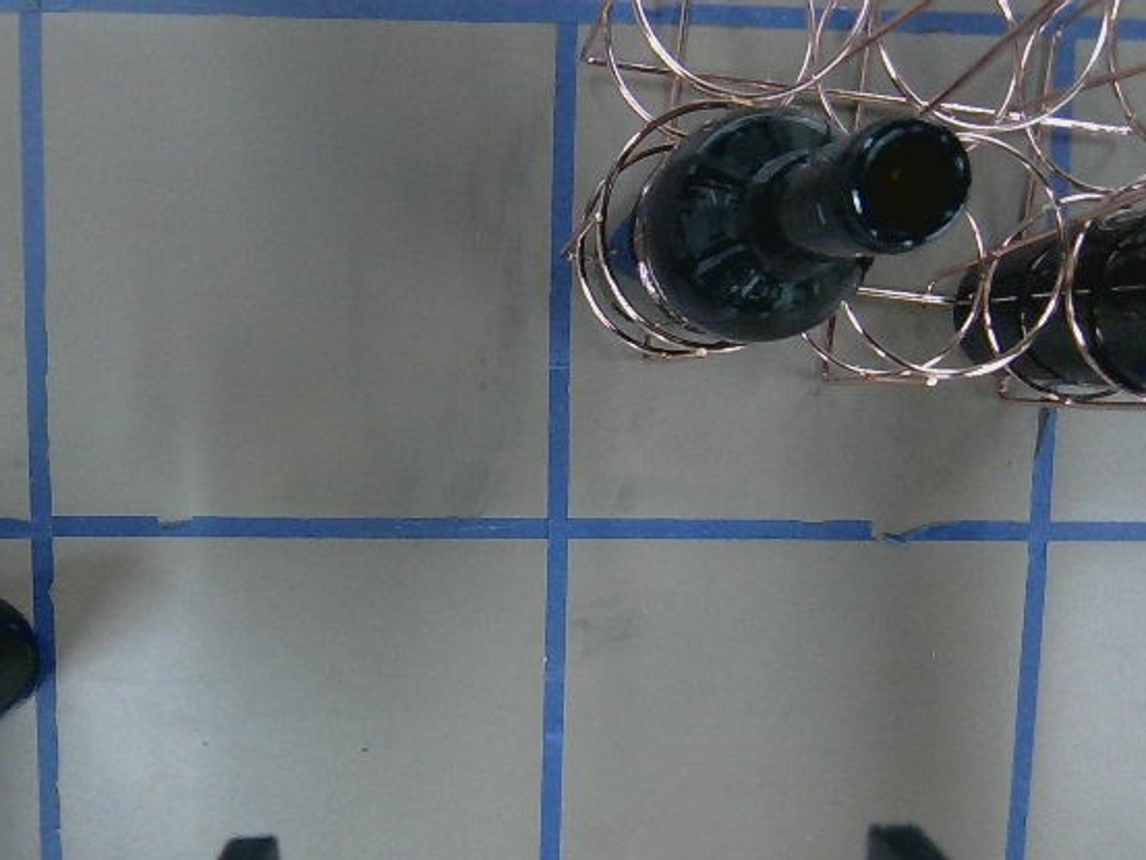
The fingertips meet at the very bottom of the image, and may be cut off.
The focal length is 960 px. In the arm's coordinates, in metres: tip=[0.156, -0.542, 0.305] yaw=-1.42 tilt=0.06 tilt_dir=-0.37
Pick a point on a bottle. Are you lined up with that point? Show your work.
Bottle: at (755, 228)
Spot straight below the gripper: (504, 593)
Gap right in the image: about 0.064 m
Gap up in the image: about 0.128 m
Image right, in the arm's axes = (cos(yaw), sin(yaw)) = (cos(-1.42), sin(-1.42)) = (0.150, -0.989)
Image up, in the arm's axes = (-sin(yaw), cos(yaw)) = (0.989, 0.150)
Move = gap right * image right + gap up * image up = 0.064 * (0.150, -0.989) + 0.128 * (0.989, 0.150) = (0.136, -0.044) m
Target = tip + move = (0.156, -0.542) + (0.136, -0.044) = (0.292, -0.586) m
Length of the move = sqrt(0.136^2 + (-0.044)^2) = 0.143 m
Lined up (within 0.02 m)? 0.143 >= 0.02, so no
